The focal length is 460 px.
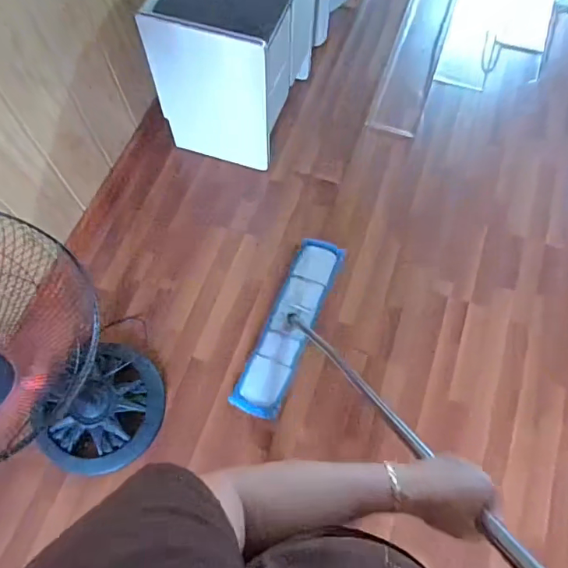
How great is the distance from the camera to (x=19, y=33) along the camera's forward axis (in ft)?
3.62

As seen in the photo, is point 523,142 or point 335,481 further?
point 523,142

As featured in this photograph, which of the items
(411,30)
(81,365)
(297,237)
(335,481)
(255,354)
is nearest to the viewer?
(335,481)

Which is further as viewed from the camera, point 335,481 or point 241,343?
point 241,343

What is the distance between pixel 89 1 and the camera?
50.93 inches

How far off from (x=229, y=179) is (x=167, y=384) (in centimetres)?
78.0

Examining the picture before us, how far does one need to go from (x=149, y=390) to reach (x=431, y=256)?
3.391 ft

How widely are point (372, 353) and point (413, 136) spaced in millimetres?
859

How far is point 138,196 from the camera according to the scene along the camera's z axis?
162.7cm

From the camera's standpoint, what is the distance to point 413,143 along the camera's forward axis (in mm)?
1742

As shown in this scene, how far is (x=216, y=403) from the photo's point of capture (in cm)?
134.1

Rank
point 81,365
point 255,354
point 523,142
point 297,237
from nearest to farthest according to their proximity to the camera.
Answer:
point 81,365, point 255,354, point 297,237, point 523,142

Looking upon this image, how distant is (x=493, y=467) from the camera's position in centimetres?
124.4

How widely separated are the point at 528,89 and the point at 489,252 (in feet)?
2.59

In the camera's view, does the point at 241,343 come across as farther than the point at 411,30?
No

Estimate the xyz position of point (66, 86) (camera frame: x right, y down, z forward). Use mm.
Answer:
(-604, -540, 1296)

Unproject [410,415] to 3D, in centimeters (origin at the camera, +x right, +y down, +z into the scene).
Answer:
(36.6, 38.9, 131.6)

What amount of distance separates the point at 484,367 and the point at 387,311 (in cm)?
32.8

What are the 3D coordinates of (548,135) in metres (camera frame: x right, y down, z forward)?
(0.956, -0.526, 1.751)

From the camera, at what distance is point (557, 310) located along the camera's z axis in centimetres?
145.9

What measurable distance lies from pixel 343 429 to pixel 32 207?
1070mm

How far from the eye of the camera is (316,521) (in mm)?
396

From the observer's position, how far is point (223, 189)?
5.541 feet
